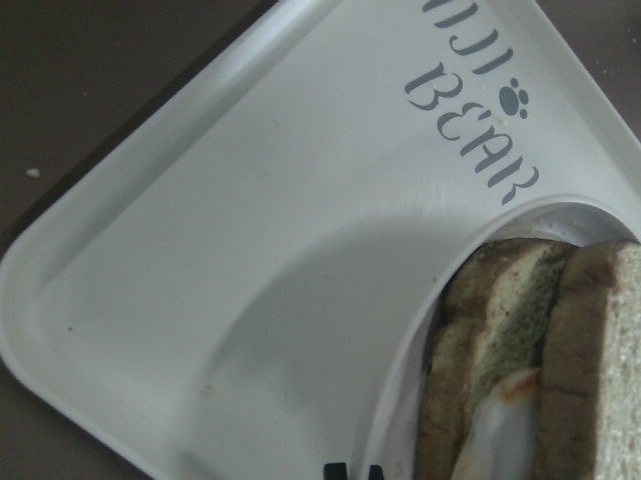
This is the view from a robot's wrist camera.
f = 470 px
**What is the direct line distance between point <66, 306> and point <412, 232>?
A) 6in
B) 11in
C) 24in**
A) 6in

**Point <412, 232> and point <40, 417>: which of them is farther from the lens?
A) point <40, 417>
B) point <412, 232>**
B) point <412, 232>

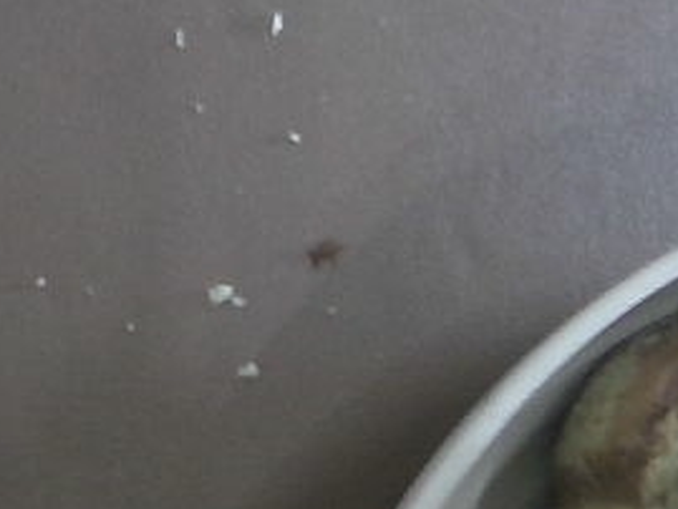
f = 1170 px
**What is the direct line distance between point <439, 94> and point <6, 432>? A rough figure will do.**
3in.

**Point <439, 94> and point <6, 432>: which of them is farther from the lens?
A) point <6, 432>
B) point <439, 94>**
B) point <439, 94>

